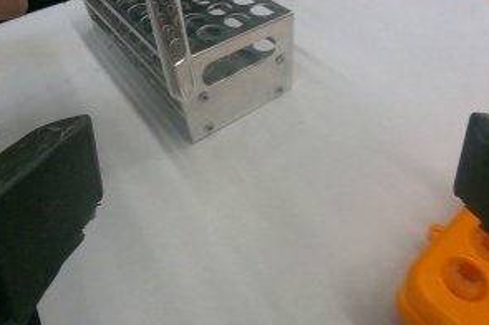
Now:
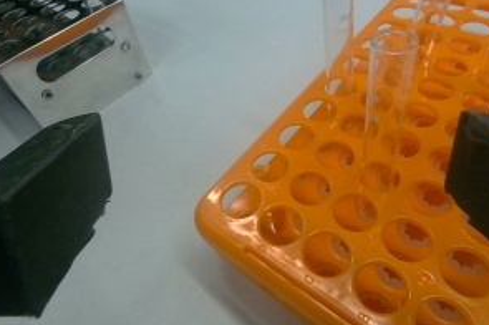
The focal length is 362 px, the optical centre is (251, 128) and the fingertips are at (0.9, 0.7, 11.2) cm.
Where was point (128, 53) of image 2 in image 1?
[279, 66]
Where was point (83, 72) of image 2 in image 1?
[238, 79]
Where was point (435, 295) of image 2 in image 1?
out of view
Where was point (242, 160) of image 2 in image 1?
[455, 229]
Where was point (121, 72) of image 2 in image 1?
[268, 83]
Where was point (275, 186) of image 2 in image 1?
out of view
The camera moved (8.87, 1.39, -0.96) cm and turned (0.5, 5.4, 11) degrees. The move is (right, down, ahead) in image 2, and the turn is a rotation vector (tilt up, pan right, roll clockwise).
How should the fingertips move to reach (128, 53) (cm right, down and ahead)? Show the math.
In image 1: (279, 66)
Lens distortion: small
Corrected for the turn = (279, 66) rotated by (-0.5, -5.4, -11) degrees = (233, 68)
Parallax in x = 233 − 128 = 105 px
Pixels from centre = 233 − 251 = -18 px
Depth = (focal length × move right − pixels from centre × move ahead) / parallax = (362 × 8.87 − (-18) × (-0.96)) / 105 = (3210.94 − 17.28) / 105 = 3193.66 / 105 = 30.4 cm
Right of the camera = (x − centre x) × depth / focal length = (128 − 251) × 30.4 / 362 = -10.3 cm
Down from the camera = (y − centre y) × depth / focal length = (53 − 128) × 30.4 / 362 = -6.3 cm
Offset = (right, down, depth) − fingertips = (-10.3, -6.3, 30.4) − (0.9, 0.7, 11.2) = (-11.2, -7.0, 19.2) cm
Between the fingers? no
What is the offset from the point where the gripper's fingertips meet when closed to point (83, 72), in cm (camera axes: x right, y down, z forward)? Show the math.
In image 1: (238, 79)
Lens distortion: small
Corrected for the turn = (238, 79) rotated by (-0.5, -5.4, -11) degrees = (195, 88)
Parallax in x = 195 − 83 = 112 px
Pixels from centre = 195 − 251 = -56 px
Depth = (focal length × move right − pixels from centre × move ahead) / parallax = (362 × 8.87 − (-56) × (-0.96)) / 112 = (3210.94 − 53.76) / 112 = 3157.18 / 112 = 28.2 cm
Right of the camera ≈ -13.2 cm
Down from the camera ≈ -4.5 cm
Offset = (right, down, depth) − fingertips = (-13.2, -4.5, 28.2) − (0.9, 0.7, 11.2) = (-14.1, -5.2, 17.0) cm
Between the fingers? no
